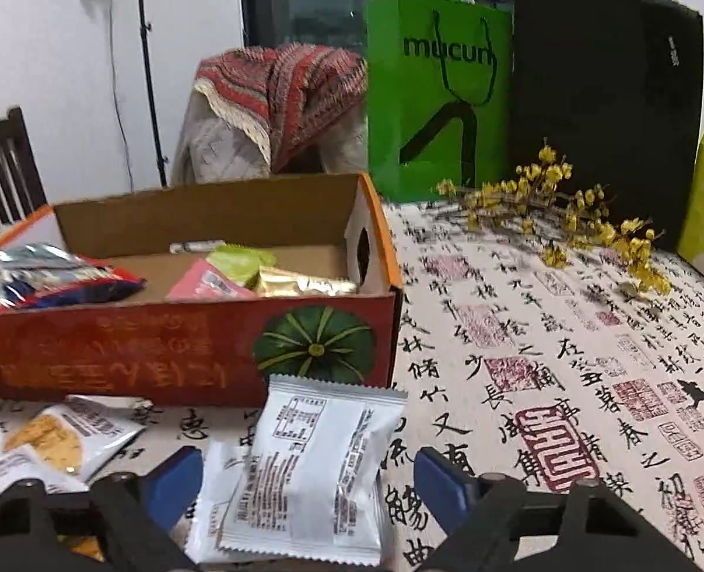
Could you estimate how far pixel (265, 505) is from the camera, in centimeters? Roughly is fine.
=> Around 14cm.
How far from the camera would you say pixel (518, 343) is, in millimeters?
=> 280mm, roughly.
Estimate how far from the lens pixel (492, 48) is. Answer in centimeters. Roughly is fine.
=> Somewhere near 47cm.
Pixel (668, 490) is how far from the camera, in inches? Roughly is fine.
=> The depth is 6in.
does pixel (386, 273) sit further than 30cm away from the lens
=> no
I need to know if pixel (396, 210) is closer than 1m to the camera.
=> yes
